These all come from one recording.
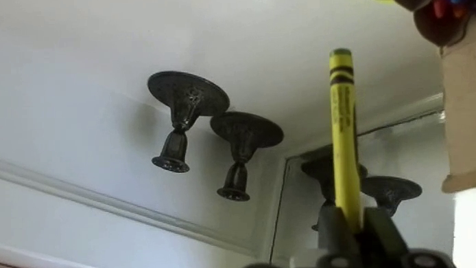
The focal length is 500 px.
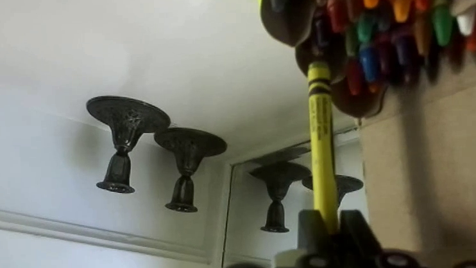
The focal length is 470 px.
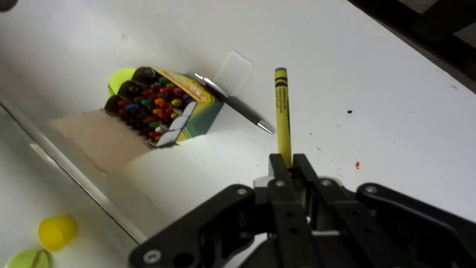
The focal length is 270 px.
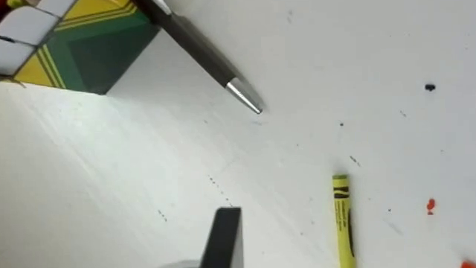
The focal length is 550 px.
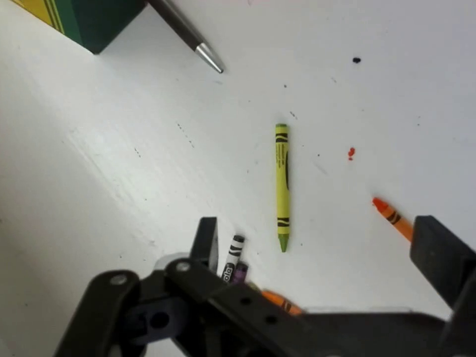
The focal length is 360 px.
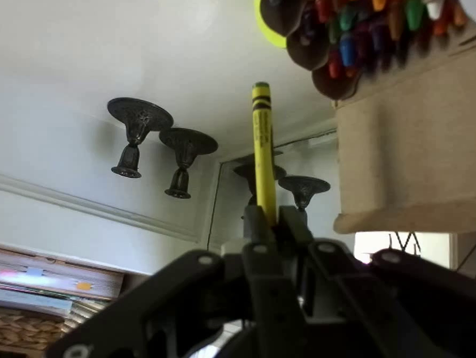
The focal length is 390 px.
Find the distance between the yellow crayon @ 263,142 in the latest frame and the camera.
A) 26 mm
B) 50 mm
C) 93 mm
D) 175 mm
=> D)
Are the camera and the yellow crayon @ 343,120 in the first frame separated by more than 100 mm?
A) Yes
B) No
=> A)
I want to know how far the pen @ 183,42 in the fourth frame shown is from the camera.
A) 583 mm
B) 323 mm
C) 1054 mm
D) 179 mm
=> B)
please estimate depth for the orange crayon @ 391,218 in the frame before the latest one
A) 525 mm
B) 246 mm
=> B)
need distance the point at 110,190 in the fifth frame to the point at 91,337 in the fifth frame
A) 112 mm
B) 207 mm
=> B)
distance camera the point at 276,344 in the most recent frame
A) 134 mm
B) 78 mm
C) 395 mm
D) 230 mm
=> B)
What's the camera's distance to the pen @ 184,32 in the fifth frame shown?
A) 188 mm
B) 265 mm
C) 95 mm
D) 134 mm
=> B)
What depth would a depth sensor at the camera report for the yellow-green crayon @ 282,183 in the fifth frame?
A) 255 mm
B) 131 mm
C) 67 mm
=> A)
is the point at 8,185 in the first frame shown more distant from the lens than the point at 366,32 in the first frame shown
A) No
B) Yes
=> B)
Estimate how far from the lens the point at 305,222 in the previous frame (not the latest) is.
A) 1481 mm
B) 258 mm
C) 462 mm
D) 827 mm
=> B)
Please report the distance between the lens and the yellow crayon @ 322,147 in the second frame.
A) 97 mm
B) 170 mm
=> B)
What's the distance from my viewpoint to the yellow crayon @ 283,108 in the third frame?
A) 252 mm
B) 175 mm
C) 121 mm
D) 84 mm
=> B)
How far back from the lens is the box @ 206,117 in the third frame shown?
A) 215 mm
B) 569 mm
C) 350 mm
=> C)
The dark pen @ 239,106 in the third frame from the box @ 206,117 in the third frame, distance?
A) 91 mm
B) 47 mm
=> B)
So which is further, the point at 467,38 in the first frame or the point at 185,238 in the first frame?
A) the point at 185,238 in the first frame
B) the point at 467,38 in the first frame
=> A)
